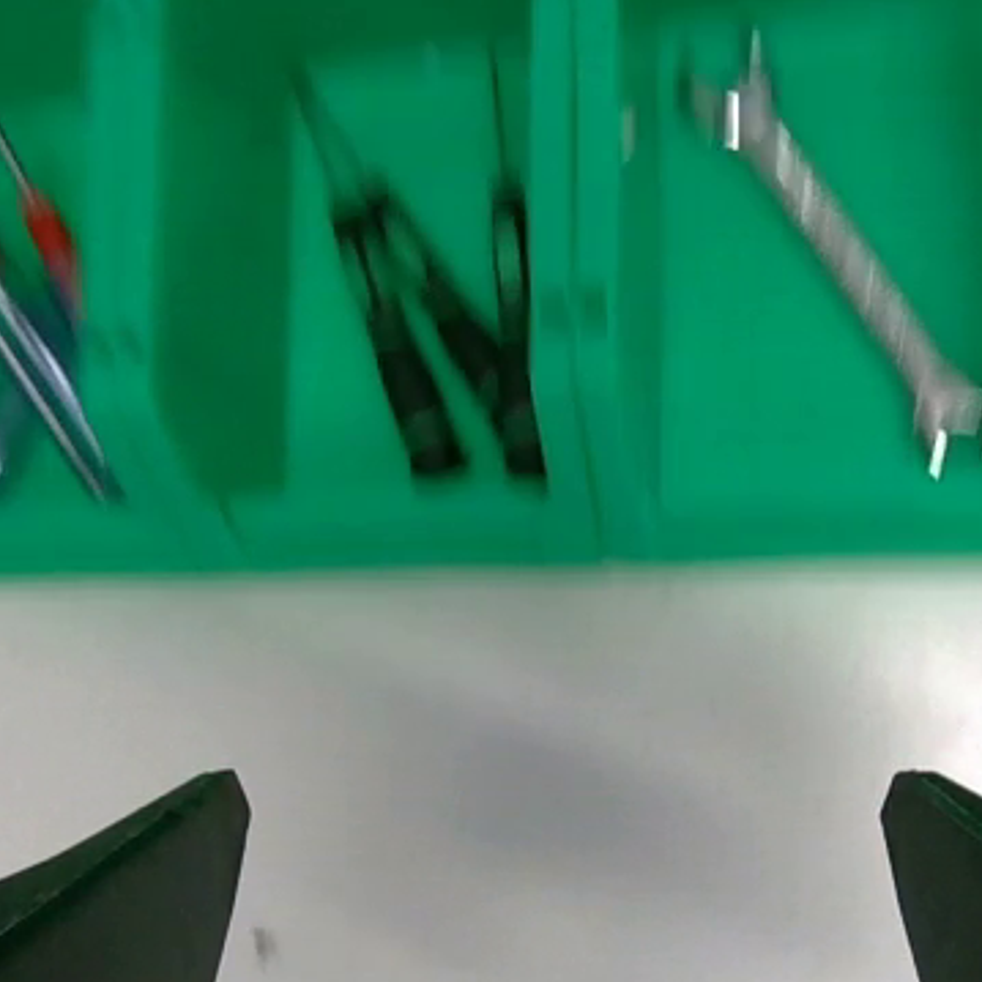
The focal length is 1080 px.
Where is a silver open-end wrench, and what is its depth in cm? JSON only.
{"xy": [737, 116], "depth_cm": 32.0}
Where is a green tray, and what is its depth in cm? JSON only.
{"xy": [723, 417], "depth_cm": 31.7}
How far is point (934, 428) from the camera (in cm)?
30.3
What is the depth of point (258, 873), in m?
0.342
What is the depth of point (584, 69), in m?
0.253
